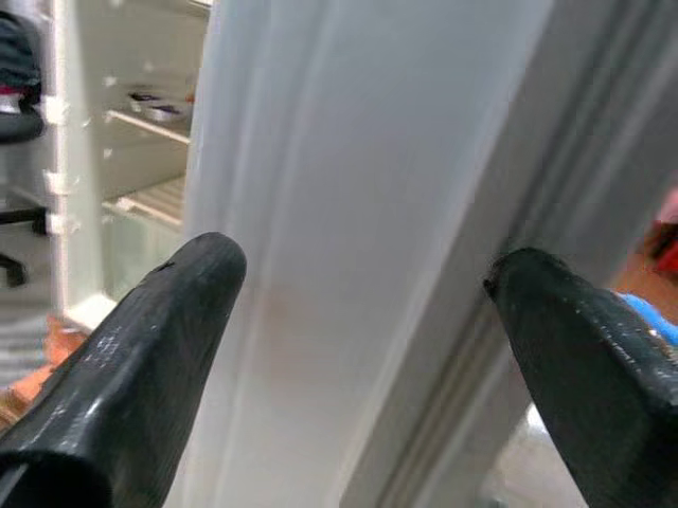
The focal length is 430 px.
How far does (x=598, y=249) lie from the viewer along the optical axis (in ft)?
0.32

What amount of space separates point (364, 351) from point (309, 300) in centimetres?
2.2

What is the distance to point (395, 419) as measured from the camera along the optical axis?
12.6 centimetres

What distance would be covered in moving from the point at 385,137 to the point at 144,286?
0.06 meters

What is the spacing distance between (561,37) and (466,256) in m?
0.05

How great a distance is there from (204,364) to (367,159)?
0.06 meters

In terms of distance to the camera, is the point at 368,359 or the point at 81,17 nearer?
the point at 368,359

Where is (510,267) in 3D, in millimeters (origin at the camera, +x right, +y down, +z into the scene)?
(39, 5, 97)

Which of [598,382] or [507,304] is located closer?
[598,382]

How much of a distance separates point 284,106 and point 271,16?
19mm

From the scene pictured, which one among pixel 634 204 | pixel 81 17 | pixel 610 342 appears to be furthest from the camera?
pixel 81 17

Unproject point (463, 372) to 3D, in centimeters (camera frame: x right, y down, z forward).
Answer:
(3.4, 3.4, 11.6)

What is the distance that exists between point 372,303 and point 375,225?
2.2 centimetres

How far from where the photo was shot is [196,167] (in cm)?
11.3

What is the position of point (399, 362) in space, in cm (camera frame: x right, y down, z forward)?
(1.7, 3.1, 11.7)

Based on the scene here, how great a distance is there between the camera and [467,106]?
0.287 ft

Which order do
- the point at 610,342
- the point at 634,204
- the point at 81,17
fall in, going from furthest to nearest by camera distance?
the point at 81,17
the point at 634,204
the point at 610,342

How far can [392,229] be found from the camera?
103 millimetres

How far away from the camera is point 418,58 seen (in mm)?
87

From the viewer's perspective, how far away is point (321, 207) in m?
0.10

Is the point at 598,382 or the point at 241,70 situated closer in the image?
the point at 598,382

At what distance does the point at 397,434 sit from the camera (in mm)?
129

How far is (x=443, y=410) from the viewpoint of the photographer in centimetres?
12.2
